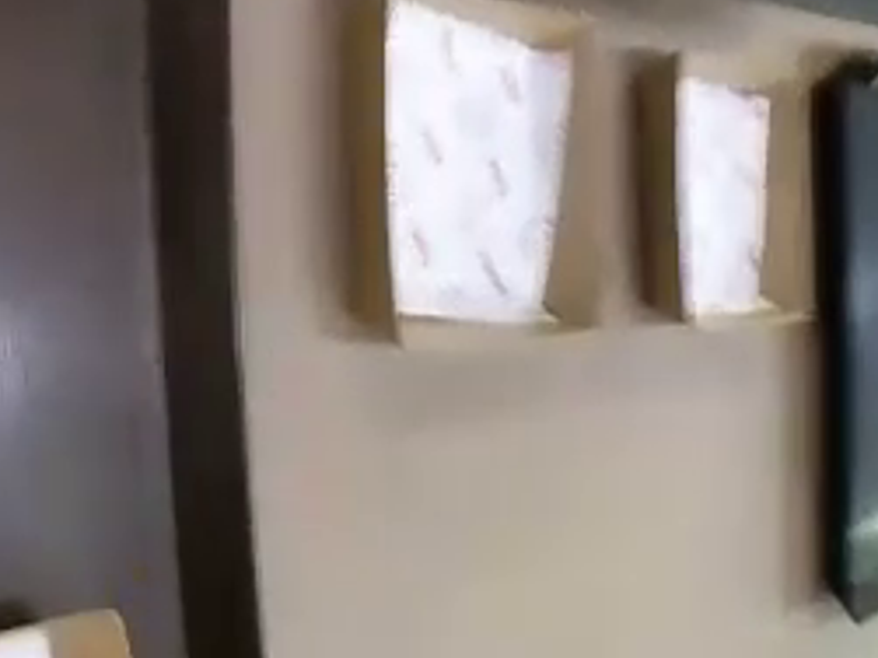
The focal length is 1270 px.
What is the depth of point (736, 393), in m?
0.760
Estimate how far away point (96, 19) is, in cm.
40.6
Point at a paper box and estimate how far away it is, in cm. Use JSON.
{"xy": [722, 120], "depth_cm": 71.2}
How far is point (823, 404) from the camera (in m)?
0.846
